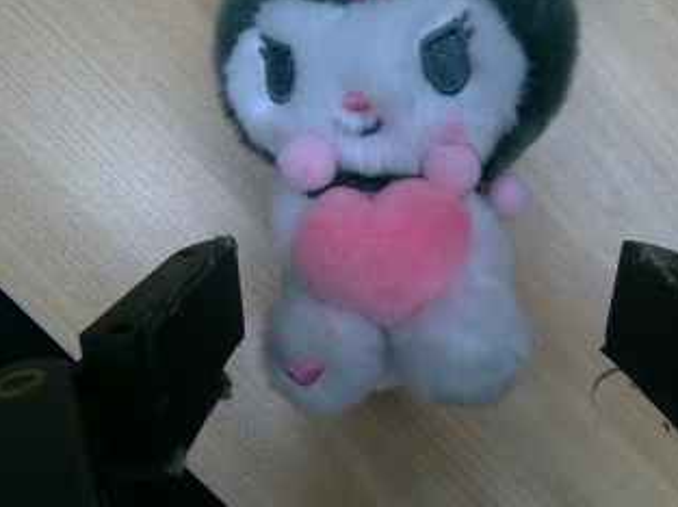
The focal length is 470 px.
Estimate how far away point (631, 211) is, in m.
0.132
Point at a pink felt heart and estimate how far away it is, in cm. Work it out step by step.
Location: (380, 243)
Edge pixels: (309, 211), (454, 274)
Size in pixels = sqrt((454 - 309)^2 + (274 - 211)^2) = 158 px
Real size: about 2.8 cm
Depth = focal length * real size / size in pixels = 470 * 2.8 / 158 = 8.3 cm
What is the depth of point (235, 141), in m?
0.130
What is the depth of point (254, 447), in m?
0.133
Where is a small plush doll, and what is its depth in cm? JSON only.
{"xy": [397, 83], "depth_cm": 8.6}
